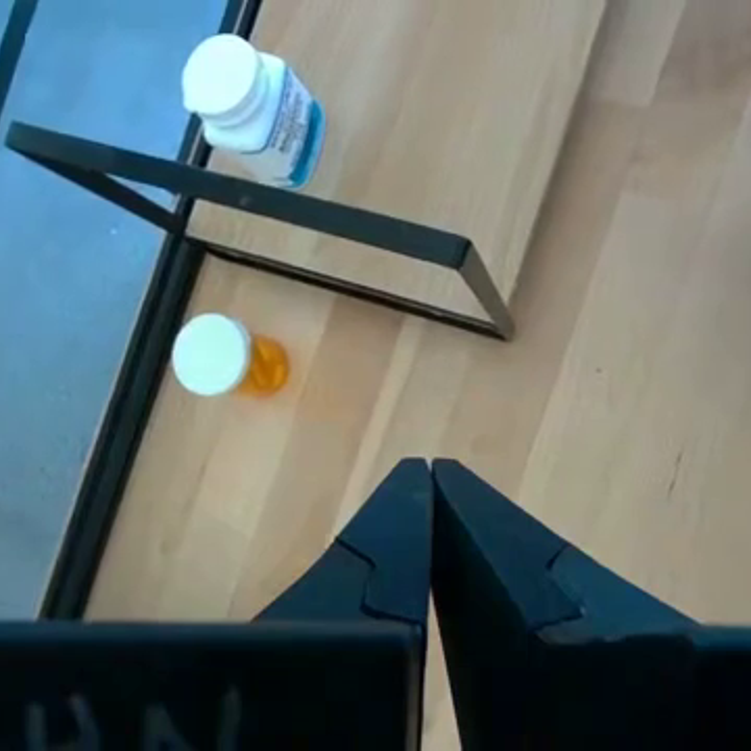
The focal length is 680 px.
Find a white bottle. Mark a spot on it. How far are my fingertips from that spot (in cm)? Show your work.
Where the fingertips would meet: at (426, 499), depth ≈ 11.0 cm
White bottle: at (263, 122), depth ≈ 32.0 cm
Ahead = object depth - fingertip depth = 32.0 - 11.0 = 21.0 cm
Right of the fingertips ≈ -5.8 cm
Down from the fingertips ≈ -14.3 cm
Straight-line distance = sqrt(ahead^2 + right^2 + down^2) = sqrt(21.0^2 + (-5.8)^2 + (-14.3)^2) = 26.1 cm
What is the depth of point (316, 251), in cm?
38.1
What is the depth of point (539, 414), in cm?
37.7
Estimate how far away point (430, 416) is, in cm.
39.5
